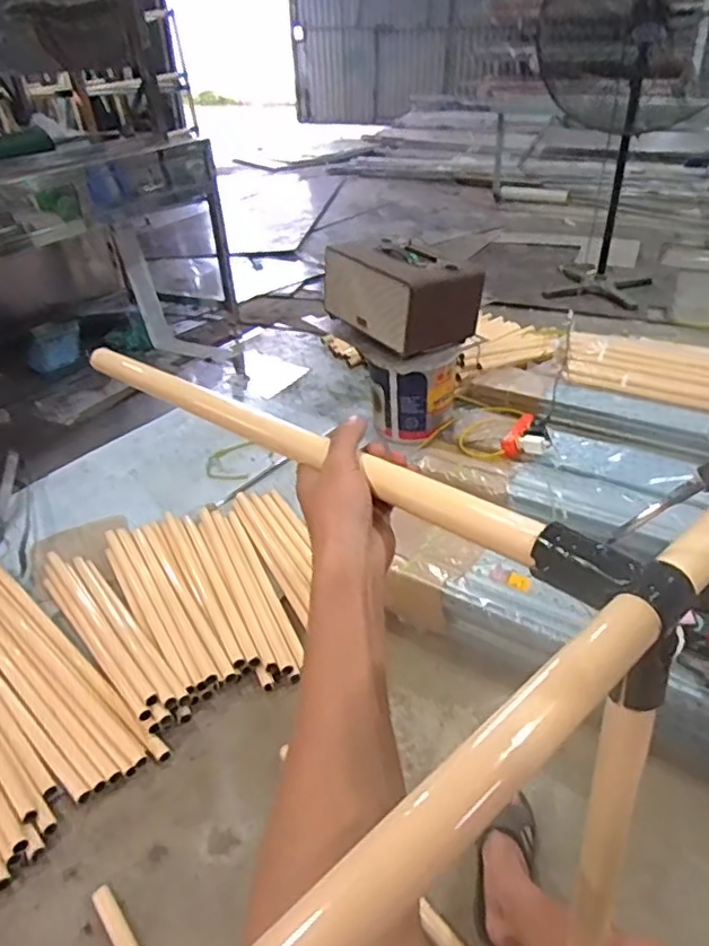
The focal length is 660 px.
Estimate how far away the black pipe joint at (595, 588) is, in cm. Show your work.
Edge pixels: (533, 545), (693, 606)
Actual span: about 9.6 cm
Apparent span = sqrt((693 - 533)^2 + (606 - 545)^2) = 171 px
Depth = focal length * actual span / apparent span = 660 * 9.6 / 171 = 37.1 cm
